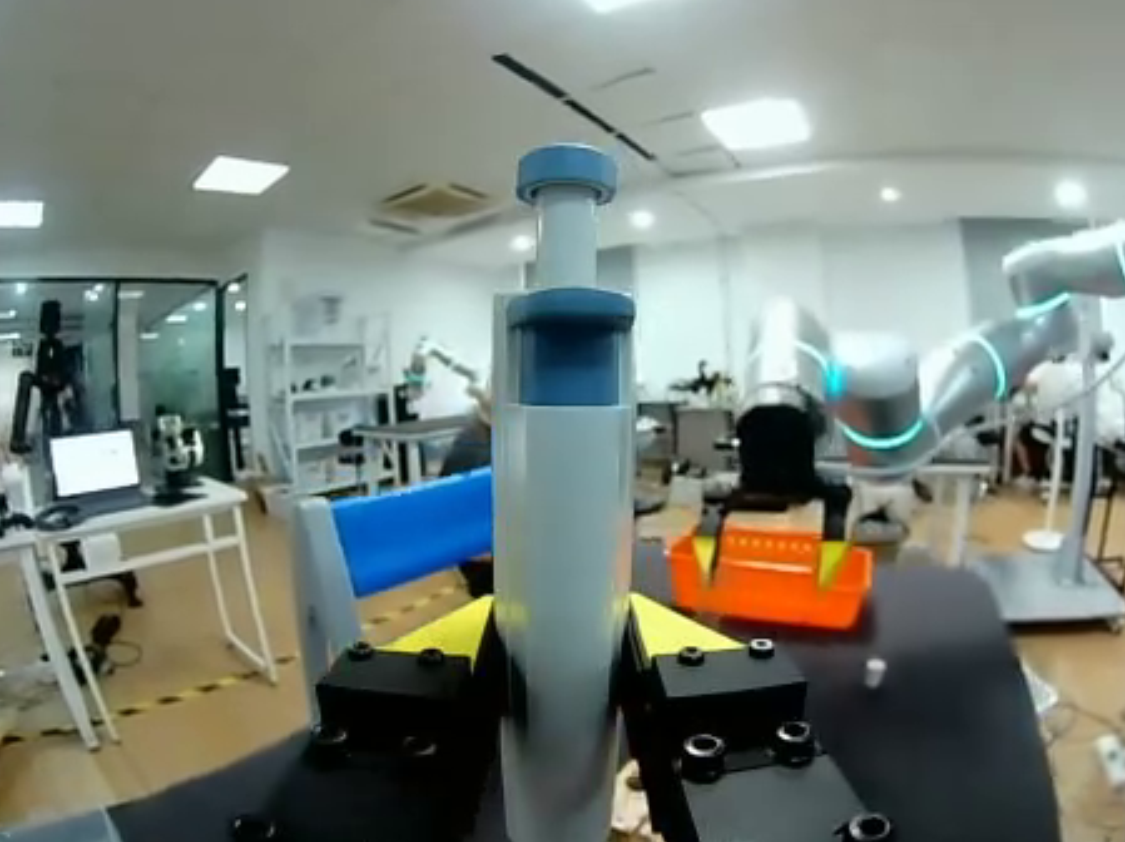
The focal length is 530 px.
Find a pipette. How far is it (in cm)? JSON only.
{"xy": [562, 555], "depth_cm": 7.9}
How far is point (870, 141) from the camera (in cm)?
289.6
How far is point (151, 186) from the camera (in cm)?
287.5
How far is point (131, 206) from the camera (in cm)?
309.8
